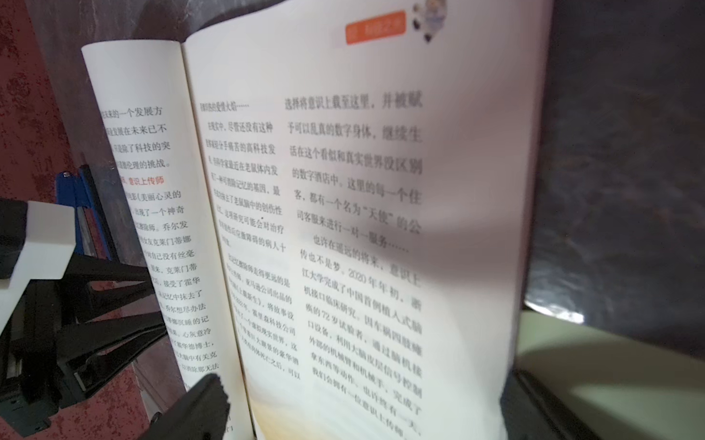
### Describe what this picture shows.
An open book with Chinese text lies on a dark, shiny surface, with a pale green item to its right, some pens to its left and black gripper parts at the edges of the view.

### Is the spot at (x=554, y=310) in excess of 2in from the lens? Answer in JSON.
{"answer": true}

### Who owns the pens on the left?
The photo can't show who owns them.

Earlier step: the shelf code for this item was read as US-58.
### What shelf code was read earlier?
US-58

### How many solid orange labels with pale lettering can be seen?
One

